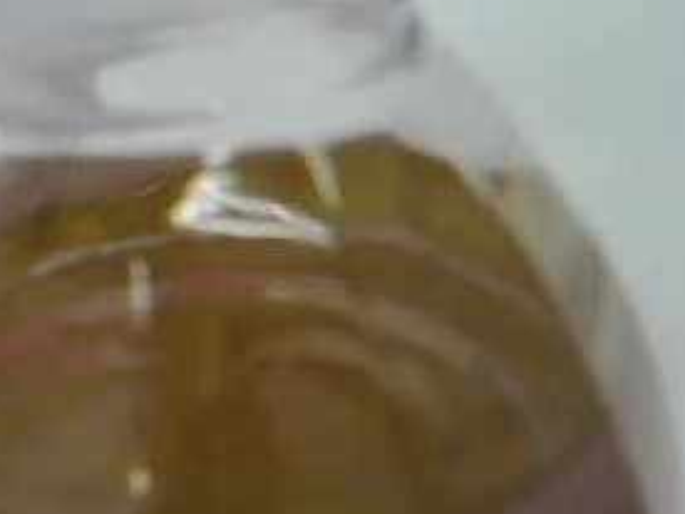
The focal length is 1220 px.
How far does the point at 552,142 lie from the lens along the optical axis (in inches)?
14.86

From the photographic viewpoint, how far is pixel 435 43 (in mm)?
446

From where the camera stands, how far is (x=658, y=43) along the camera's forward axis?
0.41m

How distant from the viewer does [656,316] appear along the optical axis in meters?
0.31

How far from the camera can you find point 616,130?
0.37 meters

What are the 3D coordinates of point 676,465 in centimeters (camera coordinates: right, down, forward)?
(7.0, 4.4, 27.5)

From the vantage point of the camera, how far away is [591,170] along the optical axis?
1.188 ft

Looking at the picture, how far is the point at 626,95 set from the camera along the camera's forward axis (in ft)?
1.27

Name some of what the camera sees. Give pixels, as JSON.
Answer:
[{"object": "bottle", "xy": [224, 502]}]

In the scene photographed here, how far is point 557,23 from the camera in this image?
0.43 metres
